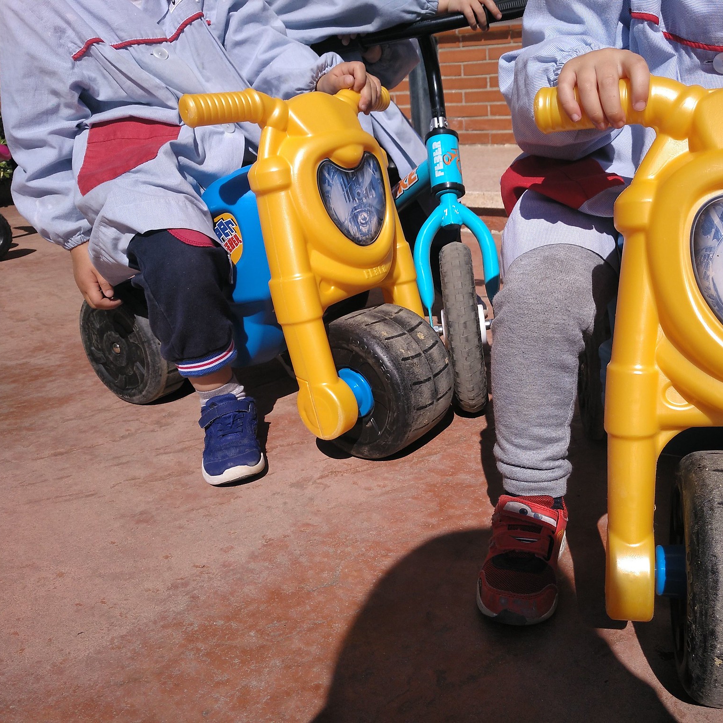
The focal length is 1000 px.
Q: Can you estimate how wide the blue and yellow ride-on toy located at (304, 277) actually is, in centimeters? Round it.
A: 41
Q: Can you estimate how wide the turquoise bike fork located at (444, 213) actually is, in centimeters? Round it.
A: 10
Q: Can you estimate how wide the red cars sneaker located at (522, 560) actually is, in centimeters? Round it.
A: 7
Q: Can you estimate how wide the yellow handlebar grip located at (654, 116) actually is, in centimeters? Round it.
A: 3
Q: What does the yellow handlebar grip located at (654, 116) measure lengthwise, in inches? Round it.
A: 5
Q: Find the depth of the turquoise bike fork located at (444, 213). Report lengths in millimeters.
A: 1379
